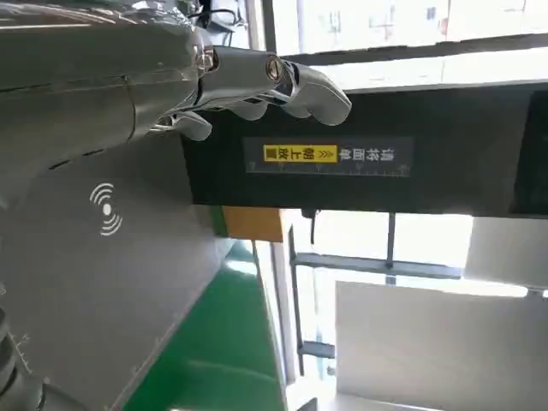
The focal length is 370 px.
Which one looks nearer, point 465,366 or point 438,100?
point 438,100

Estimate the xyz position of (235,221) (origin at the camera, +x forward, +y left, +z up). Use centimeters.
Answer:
(70.7, 7.6, -3.1)

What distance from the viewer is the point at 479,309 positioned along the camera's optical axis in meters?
2.956

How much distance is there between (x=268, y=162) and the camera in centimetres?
47.8

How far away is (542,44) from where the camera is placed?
2.448 metres

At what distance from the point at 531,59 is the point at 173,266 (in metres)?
2.949

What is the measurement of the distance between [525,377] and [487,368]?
266 mm

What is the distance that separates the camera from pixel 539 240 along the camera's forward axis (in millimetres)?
2594

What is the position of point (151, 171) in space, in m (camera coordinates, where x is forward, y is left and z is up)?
(0.455, 0.155, 0.043)

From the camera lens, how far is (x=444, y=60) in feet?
8.890

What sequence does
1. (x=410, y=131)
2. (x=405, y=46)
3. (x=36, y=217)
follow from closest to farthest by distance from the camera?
(x=36, y=217), (x=410, y=131), (x=405, y=46)

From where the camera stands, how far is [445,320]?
3.094m

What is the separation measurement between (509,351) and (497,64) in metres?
2.217

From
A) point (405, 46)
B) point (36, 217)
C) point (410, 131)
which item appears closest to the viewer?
point (36, 217)

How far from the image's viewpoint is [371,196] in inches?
17.89

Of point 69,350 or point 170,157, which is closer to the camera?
point 69,350

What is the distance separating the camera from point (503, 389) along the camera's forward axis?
3.135 meters

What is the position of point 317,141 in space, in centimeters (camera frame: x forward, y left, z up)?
(44.8, -5.2, 7.7)

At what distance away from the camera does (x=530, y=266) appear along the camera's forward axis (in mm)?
2685

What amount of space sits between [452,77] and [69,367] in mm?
3031

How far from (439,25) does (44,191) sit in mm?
2948

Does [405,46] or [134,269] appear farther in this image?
[405,46]

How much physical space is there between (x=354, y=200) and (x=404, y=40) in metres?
2.705
